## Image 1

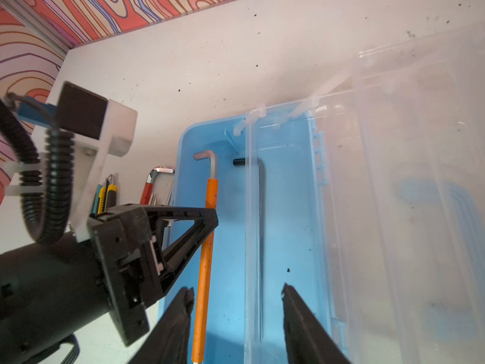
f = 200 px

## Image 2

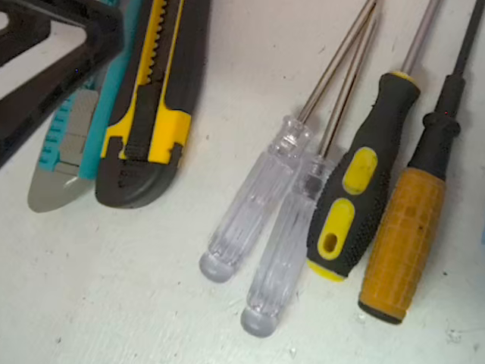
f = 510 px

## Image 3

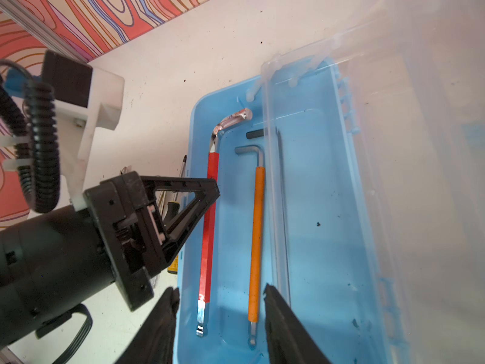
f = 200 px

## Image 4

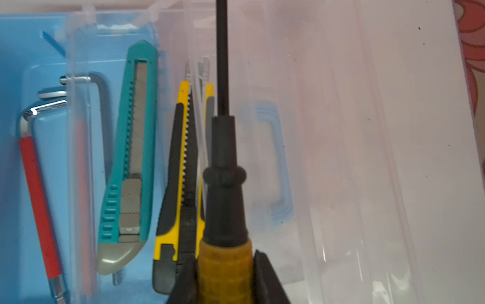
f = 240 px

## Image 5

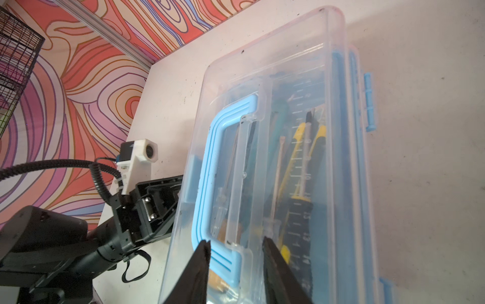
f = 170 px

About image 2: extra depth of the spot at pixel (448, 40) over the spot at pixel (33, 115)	4cm.
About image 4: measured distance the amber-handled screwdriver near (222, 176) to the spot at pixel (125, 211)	11cm.
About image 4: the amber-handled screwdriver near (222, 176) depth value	9cm.
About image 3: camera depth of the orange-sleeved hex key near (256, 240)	23cm.
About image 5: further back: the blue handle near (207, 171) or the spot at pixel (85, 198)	The spot at pixel (85, 198).
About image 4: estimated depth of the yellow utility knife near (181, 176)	17cm.
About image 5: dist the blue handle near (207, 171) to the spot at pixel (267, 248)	9cm.
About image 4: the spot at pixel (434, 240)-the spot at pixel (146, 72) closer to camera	The spot at pixel (146, 72).
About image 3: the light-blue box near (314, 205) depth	23cm.
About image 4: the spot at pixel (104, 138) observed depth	24cm.
